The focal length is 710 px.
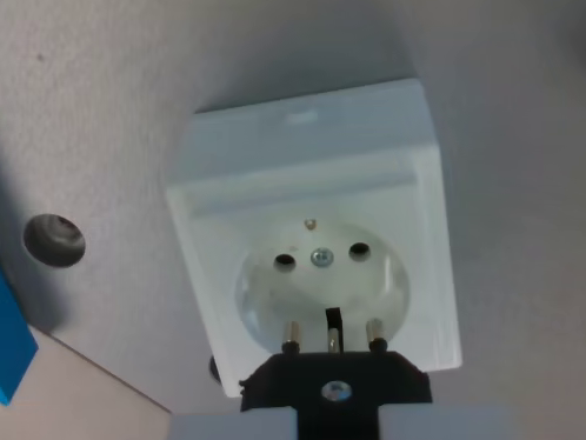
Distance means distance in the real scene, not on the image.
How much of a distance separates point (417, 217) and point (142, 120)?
0.08 meters

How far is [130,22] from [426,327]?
0.338 ft

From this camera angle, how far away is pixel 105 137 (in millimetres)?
199

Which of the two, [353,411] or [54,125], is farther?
[54,125]

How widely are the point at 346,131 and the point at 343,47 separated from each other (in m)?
0.03

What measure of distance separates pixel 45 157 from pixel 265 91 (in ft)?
0.21

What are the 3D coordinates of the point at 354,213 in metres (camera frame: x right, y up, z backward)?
(0.013, 0.002, -0.153)

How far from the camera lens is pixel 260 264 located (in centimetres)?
17.1

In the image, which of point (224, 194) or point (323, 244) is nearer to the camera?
point (224, 194)

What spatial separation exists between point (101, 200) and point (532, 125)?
119 mm

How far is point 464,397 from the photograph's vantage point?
0.23 m

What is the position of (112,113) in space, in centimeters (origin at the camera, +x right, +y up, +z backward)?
(-4.7, 2.8, -19.6)

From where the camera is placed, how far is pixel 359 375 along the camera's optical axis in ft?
0.39

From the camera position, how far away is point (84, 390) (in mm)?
240

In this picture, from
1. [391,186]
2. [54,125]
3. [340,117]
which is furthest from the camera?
[54,125]

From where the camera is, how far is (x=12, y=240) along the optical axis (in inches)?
8.47

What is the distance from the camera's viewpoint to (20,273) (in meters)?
0.22

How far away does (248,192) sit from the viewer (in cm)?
15.4

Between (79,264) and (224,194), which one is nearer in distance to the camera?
(224,194)

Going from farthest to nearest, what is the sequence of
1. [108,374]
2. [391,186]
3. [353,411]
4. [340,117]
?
[108,374], [340,117], [391,186], [353,411]

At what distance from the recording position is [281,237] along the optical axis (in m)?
0.17

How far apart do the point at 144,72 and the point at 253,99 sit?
0.03 meters

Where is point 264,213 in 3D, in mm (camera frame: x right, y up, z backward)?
(-6, 2, -155)
